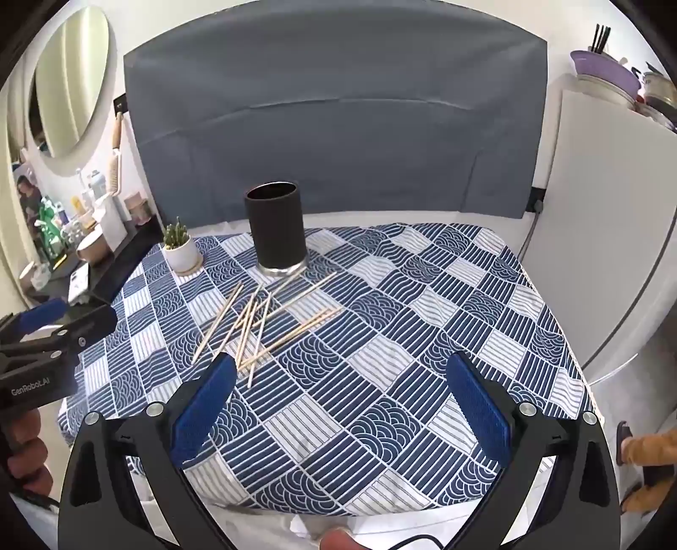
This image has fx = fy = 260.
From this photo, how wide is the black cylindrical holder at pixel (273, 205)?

Around 0.101 metres, I'd say.

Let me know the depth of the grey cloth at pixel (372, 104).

Roughly 0.498 metres from the viewpoint.

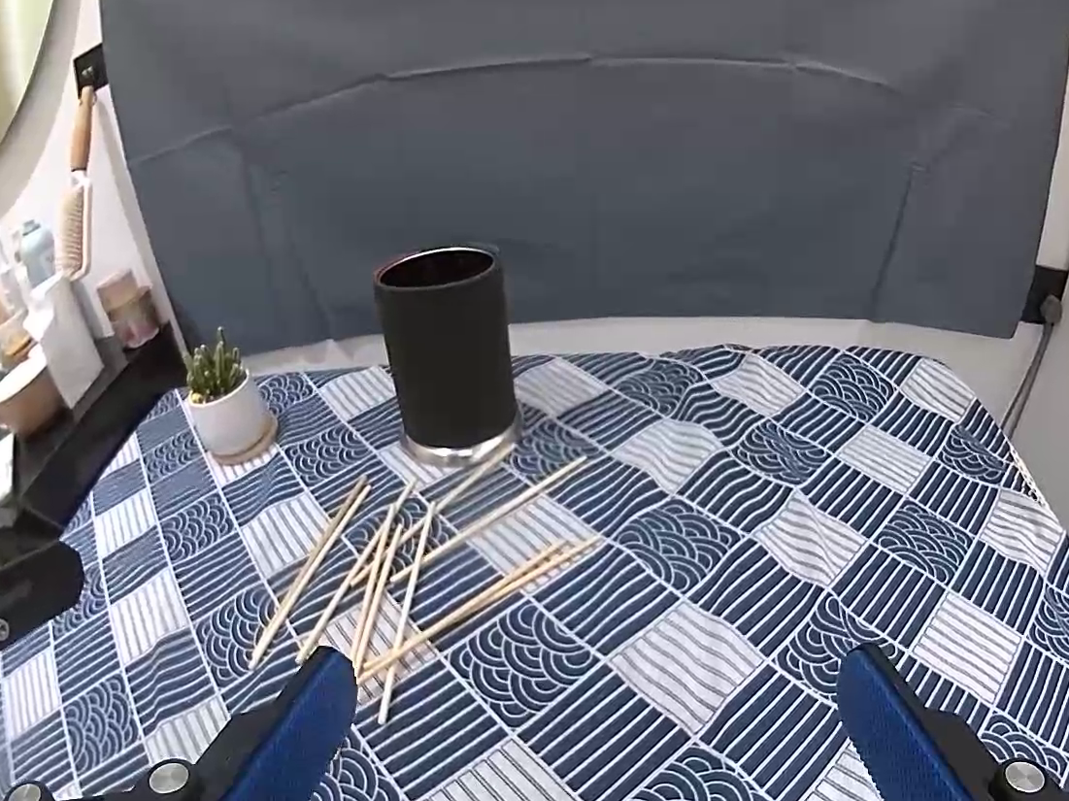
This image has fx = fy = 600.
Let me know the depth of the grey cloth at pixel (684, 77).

Roughly 0.496 metres from the viewpoint.

